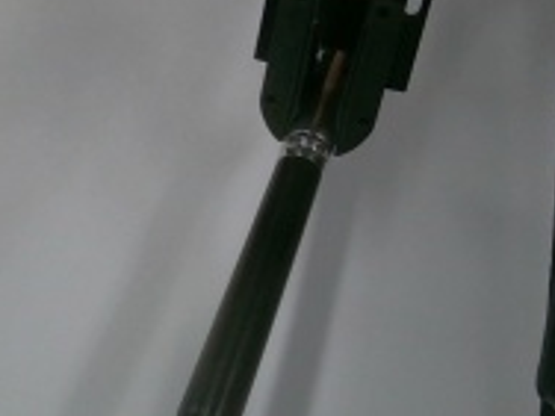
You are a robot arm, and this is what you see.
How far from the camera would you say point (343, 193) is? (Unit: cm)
23.9
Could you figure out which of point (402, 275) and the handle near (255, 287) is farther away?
point (402, 275)
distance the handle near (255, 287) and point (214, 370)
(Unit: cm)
2.2
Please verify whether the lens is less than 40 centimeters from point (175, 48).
Yes
